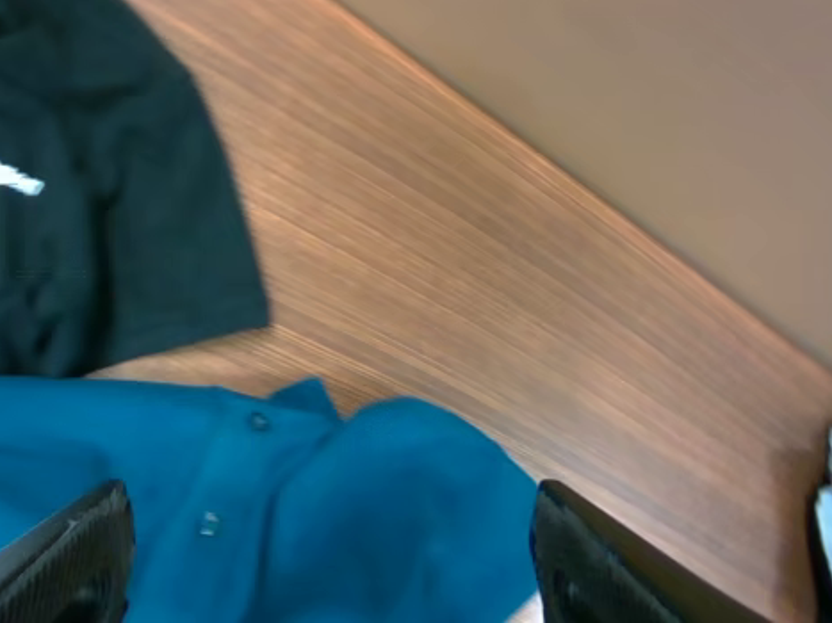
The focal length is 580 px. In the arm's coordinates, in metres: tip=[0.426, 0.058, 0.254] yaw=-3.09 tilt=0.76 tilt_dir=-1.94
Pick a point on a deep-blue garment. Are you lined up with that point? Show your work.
Deep-blue garment: at (369, 506)
Going straight down, the gripper lands at: (178, 456)
Error right in the image ≈ 0.103 m
Error up in the image ≈ -0.026 m
Image right, in the arm's axes = (cos(yaw), sin(yaw)) = (cos(-3.09), sin(-3.09)) = (-0.999, -0.052)
Image up, in the arm's axes = (-sin(yaw), cos(yaw)) = (0.052, -0.999)
Move = error right * image right + error up * image up = 0.103 * (-0.999, -0.052) + (-0.026) * (0.052, -0.999) = (-0.104, 0.021) m
Goal = tip + move = (0.426, 0.058) + (-0.104, 0.021) = (0.322, 0.079) m
Length of the move = sqrt((-0.104)^2 + 0.021^2) = 0.106 m
Lined up (within 0.02 m)? 0.106 >= 0.02, so no
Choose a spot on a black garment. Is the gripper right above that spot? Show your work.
Black garment: at (120, 278)
Going straight down, the gripper lands at: (178, 456)
Error right in the image ≈ -0.036 m
Error up in the image ≈ 0.101 m
Image right, in the arm's axes = (cos(yaw), sin(yaw)) = (cos(-3.09), sin(-3.09)) = (-0.999, -0.052)
Image up, in the arm's axes = (-sin(yaw), cos(yaw)) = (0.052, -0.999)
Move = error right * image right + error up * image up = -0.036 * (-0.999, -0.052) + 0.101 * (0.052, -0.999) = (0.041, -0.099) m
Goal = tip + move = (0.426, 0.058) + (0.041, -0.099) = (0.467, -0.041) m
Length of the move = sqrt(0.041^2 + (-0.099)^2) = 0.107 m
Lined up (within 0.02 m)? 0.107 >= 0.02, so no
